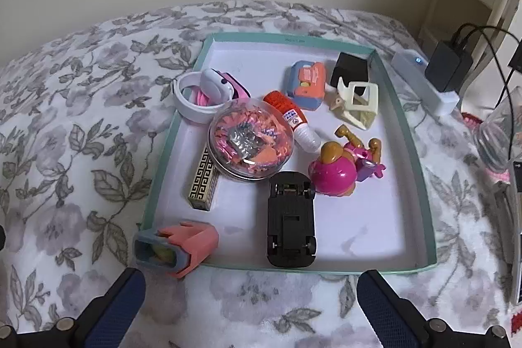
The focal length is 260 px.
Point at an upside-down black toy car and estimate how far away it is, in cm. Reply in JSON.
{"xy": [290, 220], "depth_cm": 17.7}
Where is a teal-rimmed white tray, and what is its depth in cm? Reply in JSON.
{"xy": [406, 152], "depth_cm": 21.6}
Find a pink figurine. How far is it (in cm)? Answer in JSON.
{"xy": [339, 169], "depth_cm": 18.0}
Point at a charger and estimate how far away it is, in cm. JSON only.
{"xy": [447, 66], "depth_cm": 21.1}
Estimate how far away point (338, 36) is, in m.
0.336
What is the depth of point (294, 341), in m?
0.163
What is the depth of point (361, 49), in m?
0.284
